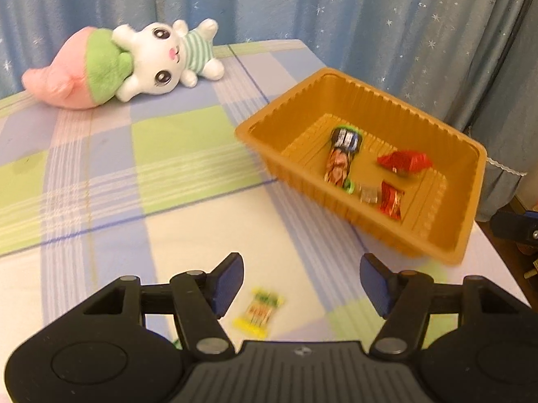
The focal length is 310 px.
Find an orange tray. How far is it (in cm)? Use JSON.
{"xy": [445, 237], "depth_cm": 30.4}
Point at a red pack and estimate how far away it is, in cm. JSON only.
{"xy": [404, 161], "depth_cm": 37.9}
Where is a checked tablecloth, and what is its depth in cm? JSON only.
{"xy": [106, 188], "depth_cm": 32.6}
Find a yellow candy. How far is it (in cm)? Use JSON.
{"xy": [261, 308], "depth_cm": 25.8}
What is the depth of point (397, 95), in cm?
119.9
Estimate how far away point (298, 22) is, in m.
0.705
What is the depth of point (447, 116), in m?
1.223
